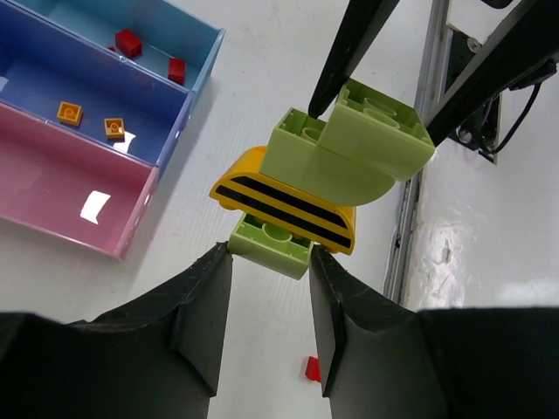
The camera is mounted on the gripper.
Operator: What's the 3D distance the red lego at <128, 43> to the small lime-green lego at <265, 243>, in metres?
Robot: Straight line: 0.306 metres.
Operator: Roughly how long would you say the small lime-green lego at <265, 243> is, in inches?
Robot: Looks like 1.2 inches.
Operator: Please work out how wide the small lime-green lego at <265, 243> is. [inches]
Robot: Around 0.7 inches, I'd say.
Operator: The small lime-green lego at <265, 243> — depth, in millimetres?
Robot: I'd say 131 millimetres.
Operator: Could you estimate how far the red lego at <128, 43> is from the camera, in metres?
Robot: I'd estimate 0.332 metres.
